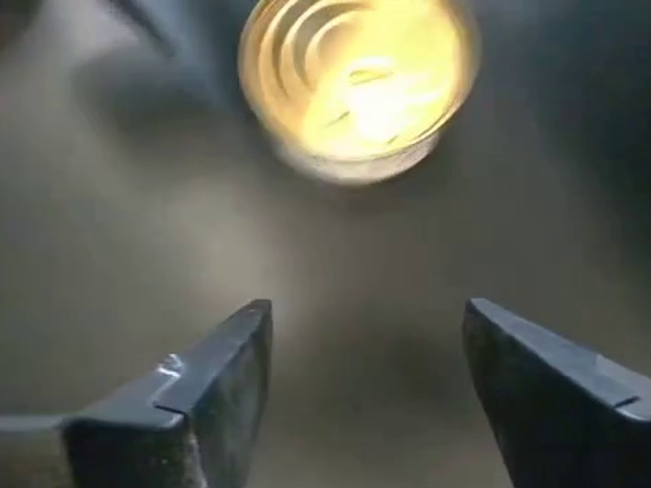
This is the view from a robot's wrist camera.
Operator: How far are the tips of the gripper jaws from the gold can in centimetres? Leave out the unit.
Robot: 9.9
